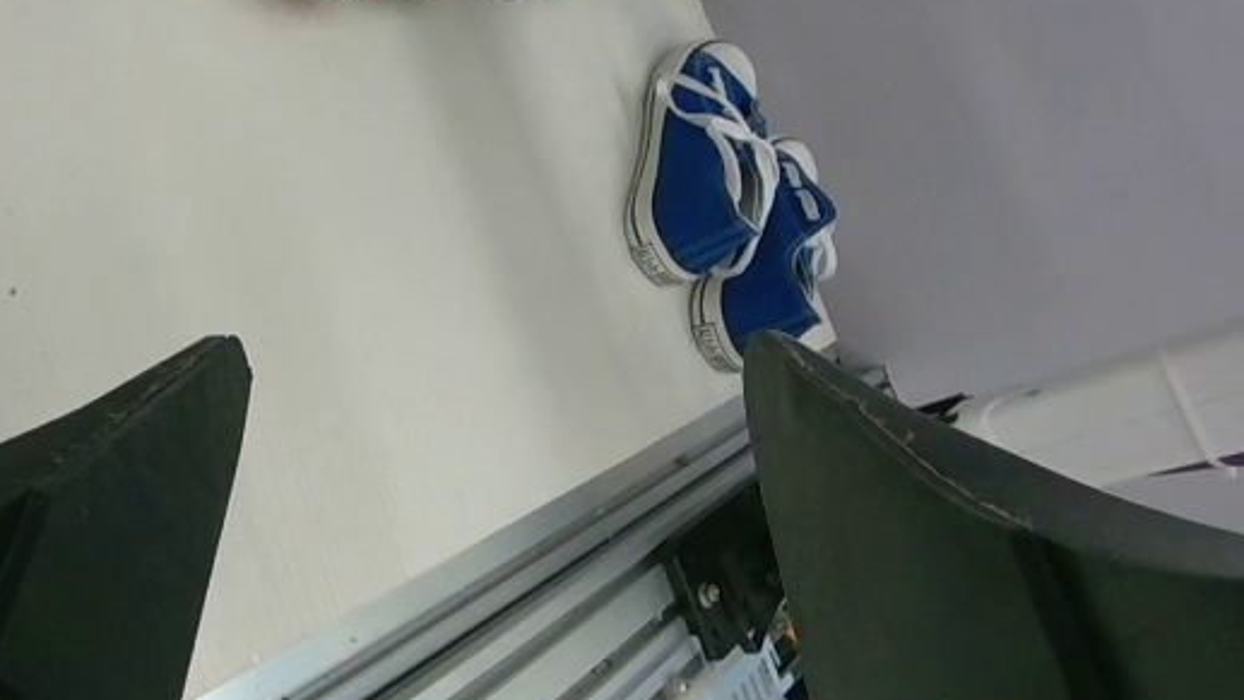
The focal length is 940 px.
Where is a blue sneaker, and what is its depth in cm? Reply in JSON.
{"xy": [706, 174], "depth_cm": 60.2}
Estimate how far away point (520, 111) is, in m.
0.581
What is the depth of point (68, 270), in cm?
34.2
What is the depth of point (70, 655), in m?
0.089
